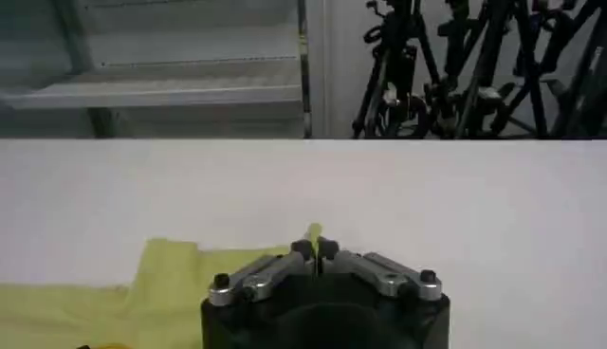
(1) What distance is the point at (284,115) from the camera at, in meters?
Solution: approx. 1.201 m
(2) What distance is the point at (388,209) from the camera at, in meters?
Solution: approx. 0.261 m
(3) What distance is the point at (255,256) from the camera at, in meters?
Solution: approx. 0.223 m
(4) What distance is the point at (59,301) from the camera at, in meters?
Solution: approx. 0.200 m
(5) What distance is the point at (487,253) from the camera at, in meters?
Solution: approx. 0.212 m
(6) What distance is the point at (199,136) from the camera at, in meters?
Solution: approx. 1.293 m
